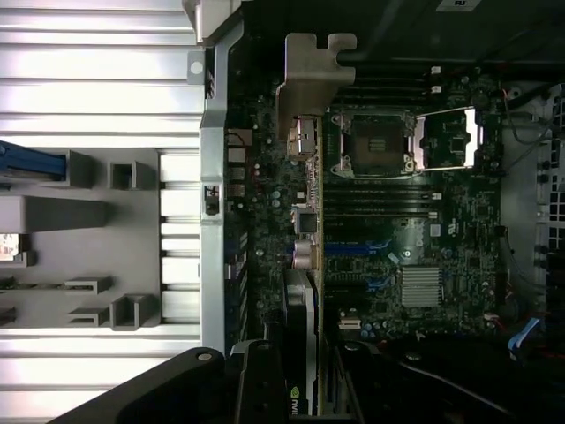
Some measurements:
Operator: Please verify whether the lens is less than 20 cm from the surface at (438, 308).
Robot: No
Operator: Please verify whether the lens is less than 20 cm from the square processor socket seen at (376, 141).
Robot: No
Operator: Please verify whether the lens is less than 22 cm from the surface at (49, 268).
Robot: No
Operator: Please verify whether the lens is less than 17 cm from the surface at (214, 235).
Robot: No
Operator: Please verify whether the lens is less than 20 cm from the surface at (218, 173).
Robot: No
